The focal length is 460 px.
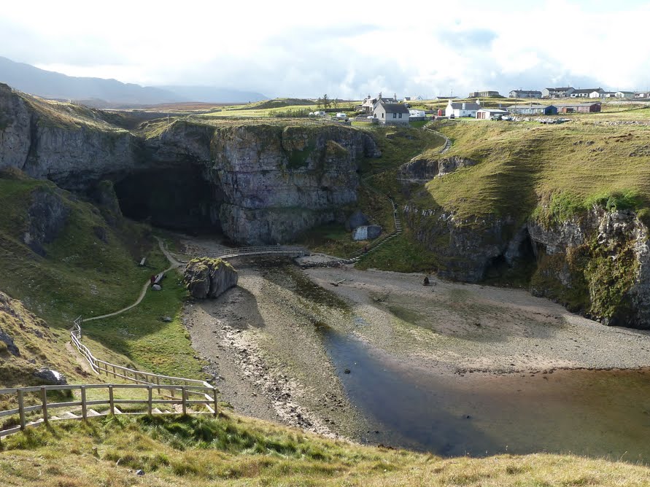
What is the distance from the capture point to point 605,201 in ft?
164

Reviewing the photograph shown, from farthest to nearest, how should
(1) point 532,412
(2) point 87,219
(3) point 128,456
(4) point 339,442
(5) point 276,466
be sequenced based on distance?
(2) point 87,219 → (1) point 532,412 → (4) point 339,442 → (5) point 276,466 → (3) point 128,456

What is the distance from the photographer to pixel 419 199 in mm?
69789

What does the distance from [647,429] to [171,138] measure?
70150 millimetres

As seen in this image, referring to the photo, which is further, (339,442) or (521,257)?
(521,257)

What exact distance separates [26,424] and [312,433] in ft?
53.4

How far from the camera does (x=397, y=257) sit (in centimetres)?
6314

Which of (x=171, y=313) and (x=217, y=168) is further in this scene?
(x=217, y=168)

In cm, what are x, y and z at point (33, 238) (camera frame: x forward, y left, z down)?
(4611, 2994, -48)

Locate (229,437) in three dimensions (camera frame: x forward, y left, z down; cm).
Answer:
(1916, 409, 831)

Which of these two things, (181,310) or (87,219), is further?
(87,219)

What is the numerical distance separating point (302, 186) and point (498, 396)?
48.7m

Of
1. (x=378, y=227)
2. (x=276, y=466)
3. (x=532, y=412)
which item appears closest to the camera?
(x=276, y=466)

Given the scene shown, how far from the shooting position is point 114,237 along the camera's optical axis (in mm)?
59020

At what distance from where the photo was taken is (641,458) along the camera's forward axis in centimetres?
2703

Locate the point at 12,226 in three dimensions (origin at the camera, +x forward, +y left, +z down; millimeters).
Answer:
(45109, 31421, -1713)

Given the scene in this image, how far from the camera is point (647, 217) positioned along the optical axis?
151 ft

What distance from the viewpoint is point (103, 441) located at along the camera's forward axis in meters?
15.5

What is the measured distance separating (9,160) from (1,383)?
47.9 m

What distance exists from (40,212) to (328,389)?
37836 millimetres

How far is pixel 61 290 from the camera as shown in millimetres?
41469

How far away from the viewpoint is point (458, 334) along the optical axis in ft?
143

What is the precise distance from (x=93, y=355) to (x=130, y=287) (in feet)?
66.5
